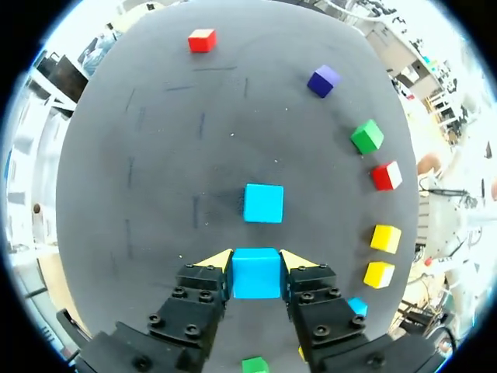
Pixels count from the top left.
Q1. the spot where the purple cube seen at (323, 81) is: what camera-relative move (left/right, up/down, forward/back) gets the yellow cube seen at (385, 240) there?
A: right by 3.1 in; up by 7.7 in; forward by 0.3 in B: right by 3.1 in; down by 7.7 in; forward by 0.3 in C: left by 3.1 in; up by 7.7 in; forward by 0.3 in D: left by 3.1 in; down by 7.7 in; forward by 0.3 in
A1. C

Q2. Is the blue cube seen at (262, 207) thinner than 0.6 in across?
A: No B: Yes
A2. A

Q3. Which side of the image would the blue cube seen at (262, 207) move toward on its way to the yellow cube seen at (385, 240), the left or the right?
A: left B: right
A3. B

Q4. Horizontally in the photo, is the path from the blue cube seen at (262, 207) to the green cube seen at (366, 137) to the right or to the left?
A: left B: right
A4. B

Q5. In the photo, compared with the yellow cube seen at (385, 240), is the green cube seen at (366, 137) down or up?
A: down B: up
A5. B

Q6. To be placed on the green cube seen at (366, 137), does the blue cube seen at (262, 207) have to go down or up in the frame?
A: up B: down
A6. A

